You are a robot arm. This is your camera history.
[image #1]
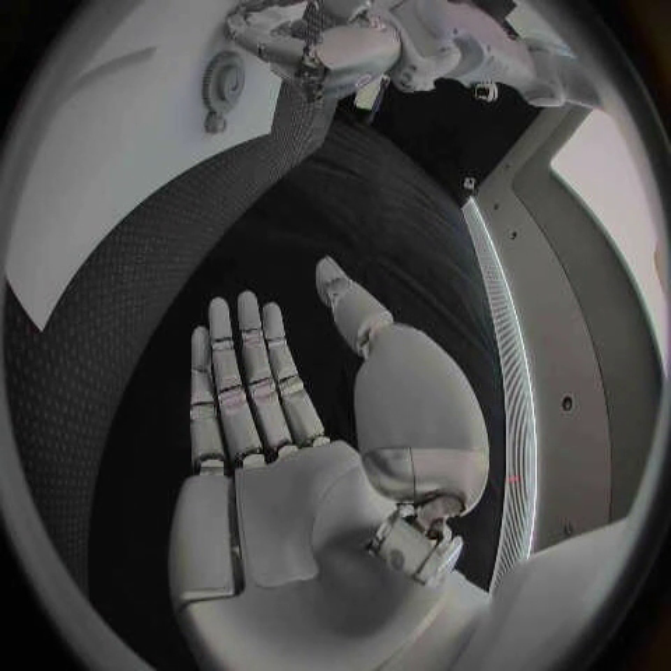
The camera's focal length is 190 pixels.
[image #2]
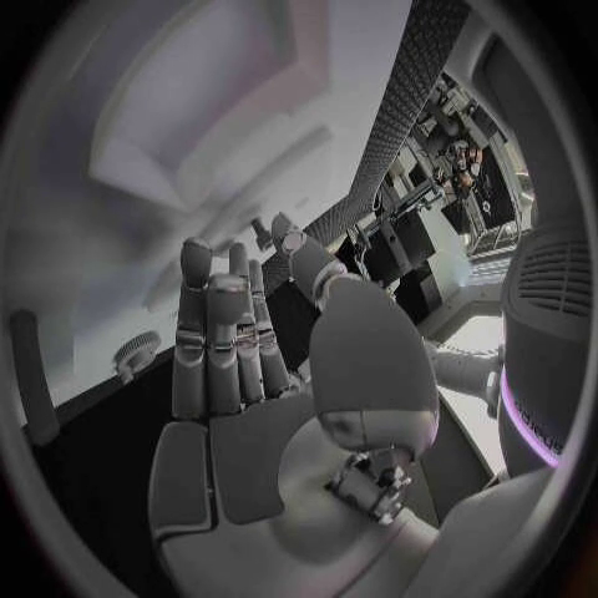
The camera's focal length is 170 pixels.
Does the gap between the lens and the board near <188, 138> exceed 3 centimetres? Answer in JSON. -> {"result": true}
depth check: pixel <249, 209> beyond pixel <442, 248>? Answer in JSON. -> {"result": false}
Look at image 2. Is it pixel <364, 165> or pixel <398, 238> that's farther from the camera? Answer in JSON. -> {"result": "pixel <398, 238>"}
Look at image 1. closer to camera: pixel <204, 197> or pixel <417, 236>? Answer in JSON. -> {"result": "pixel <204, 197>"}
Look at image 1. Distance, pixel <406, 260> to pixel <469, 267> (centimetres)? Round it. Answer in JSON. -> {"result_cm": 107}
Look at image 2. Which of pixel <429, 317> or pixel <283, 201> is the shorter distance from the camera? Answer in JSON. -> {"result": "pixel <283, 201>"}
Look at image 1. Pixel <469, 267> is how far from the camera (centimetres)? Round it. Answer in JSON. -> {"result_cm": 153}
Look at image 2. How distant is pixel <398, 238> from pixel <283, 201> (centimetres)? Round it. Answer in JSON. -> {"result_cm": 117}
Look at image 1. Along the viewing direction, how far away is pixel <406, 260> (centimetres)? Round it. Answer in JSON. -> {"result_cm": 104}
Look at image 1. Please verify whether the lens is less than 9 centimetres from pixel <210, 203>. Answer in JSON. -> {"result": false}
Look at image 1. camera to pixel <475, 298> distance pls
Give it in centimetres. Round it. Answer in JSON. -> {"result_cm": 140}
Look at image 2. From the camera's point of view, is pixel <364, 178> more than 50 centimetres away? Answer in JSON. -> {"result": false}
